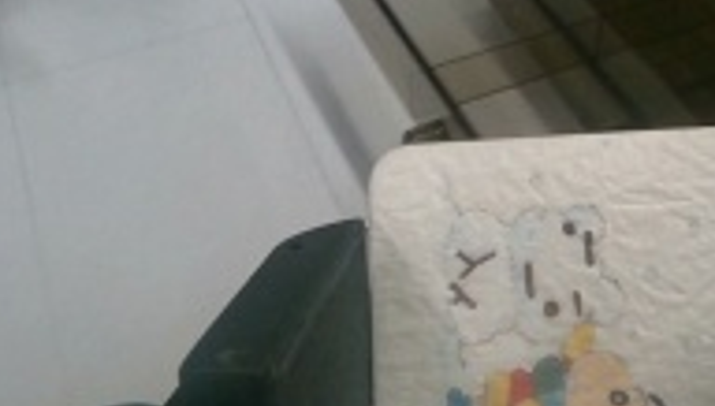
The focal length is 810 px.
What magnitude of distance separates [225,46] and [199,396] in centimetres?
27.4

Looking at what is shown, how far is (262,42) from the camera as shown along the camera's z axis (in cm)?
33.0

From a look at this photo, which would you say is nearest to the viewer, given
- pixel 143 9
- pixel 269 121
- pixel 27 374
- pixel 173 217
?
pixel 27 374

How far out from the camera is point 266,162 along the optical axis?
0.290m

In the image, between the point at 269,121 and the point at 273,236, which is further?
the point at 269,121

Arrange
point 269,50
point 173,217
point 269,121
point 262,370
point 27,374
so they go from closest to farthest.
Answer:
1. point 262,370
2. point 27,374
3. point 173,217
4. point 269,121
5. point 269,50

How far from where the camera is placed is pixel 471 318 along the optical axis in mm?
86

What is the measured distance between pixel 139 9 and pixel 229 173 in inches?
3.93

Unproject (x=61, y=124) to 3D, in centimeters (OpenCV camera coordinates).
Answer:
(-10.1, -2.7, 31.3)

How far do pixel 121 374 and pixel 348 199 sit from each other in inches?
3.37

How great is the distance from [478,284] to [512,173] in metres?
0.013

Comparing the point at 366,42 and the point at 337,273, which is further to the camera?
the point at 366,42

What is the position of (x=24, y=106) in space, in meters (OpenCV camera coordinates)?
(-0.116, -0.034, 0.321)

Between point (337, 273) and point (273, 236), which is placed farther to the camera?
point (273, 236)

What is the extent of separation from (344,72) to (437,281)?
23.3cm

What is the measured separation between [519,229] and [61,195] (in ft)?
0.768

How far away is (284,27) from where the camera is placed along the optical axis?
33.4 cm

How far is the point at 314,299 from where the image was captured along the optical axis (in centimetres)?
7.9

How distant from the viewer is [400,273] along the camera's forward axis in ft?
0.293

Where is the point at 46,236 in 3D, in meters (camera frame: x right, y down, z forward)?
(-0.096, 0.011, 0.282)

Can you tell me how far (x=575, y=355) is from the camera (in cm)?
8.3

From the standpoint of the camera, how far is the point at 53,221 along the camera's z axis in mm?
285

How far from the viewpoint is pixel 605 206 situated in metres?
0.085
